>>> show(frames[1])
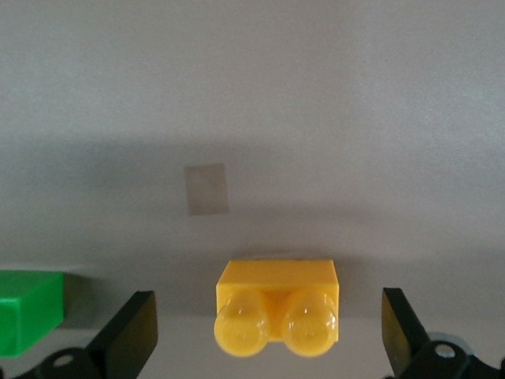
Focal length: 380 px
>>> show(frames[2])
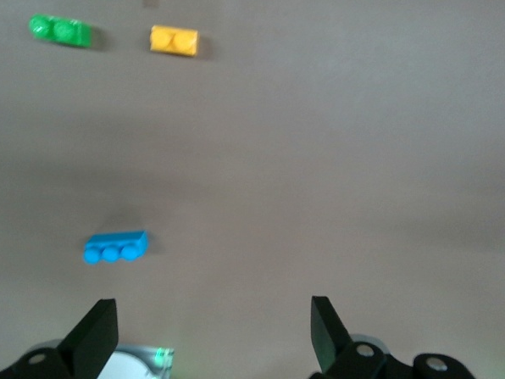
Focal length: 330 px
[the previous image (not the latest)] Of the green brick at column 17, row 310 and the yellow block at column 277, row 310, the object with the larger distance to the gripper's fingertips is the green brick.
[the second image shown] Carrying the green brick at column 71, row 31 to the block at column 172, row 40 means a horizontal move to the right in the frame.
